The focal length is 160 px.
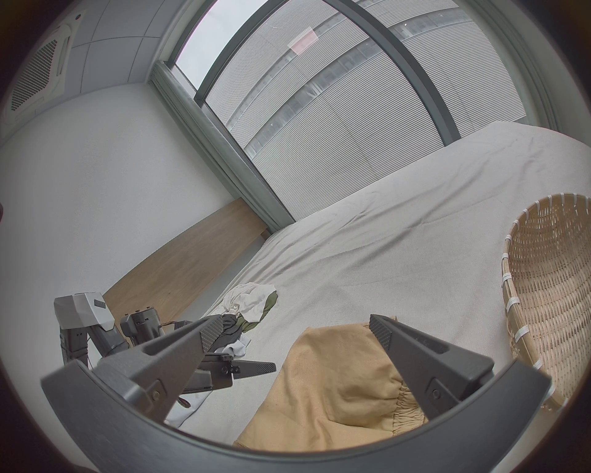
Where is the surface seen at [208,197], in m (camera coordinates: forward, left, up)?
(1.278, 0.764, 0.349)

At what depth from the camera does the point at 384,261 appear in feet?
1.11

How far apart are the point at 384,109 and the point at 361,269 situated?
1.06 metres

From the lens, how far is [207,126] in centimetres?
109.7

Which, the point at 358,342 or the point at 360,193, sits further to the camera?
the point at 360,193

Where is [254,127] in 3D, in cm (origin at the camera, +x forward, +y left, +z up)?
(116.3, 34.3, 92.9)

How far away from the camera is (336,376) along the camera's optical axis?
0.18m

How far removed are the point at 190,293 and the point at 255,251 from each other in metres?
0.67

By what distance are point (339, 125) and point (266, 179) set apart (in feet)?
2.51

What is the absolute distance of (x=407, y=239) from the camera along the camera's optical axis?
341 millimetres

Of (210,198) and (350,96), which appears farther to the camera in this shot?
(210,198)

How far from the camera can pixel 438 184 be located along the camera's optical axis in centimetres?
41.2

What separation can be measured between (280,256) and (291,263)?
0.19m

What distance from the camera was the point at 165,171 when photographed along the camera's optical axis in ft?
3.34

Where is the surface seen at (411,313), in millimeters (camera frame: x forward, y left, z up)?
(204, -184, -121)

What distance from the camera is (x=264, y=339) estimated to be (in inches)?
14.99

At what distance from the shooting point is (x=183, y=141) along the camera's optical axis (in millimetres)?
1199

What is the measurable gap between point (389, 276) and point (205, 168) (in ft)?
5.42

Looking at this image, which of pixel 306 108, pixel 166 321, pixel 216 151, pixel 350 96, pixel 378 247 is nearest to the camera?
pixel 378 247

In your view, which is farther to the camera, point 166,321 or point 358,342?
point 166,321

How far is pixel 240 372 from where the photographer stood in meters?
0.17

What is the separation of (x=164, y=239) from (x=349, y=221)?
1.15 metres

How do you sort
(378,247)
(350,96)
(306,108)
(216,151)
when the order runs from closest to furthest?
1. (378,247)
2. (350,96)
3. (306,108)
4. (216,151)
